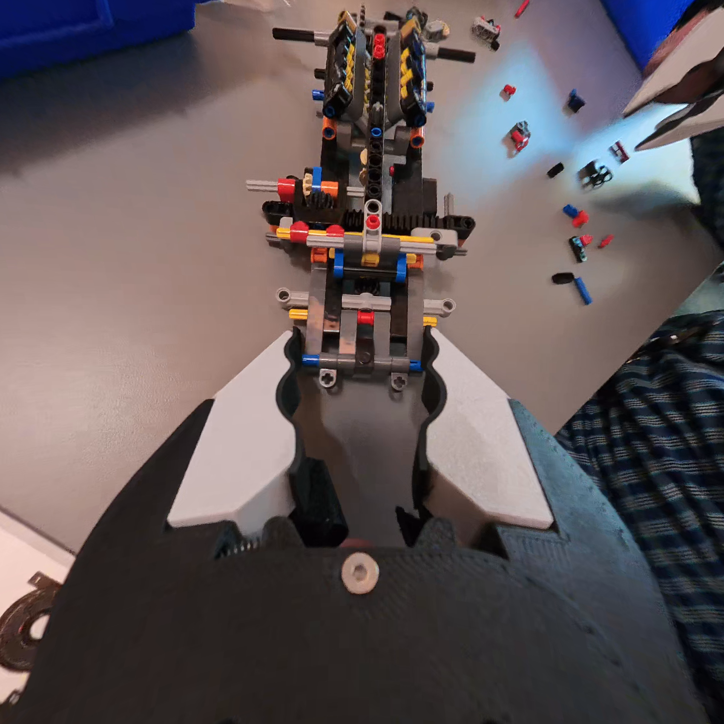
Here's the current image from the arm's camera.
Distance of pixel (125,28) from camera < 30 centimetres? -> Yes
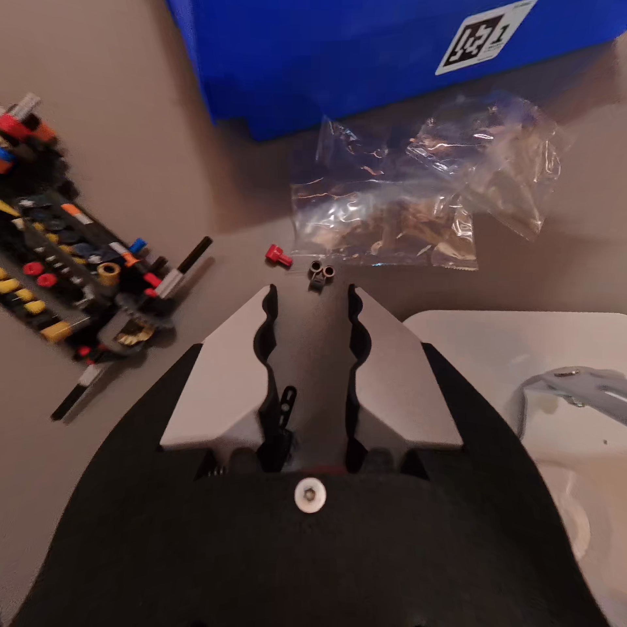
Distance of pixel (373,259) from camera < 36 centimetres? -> Yes
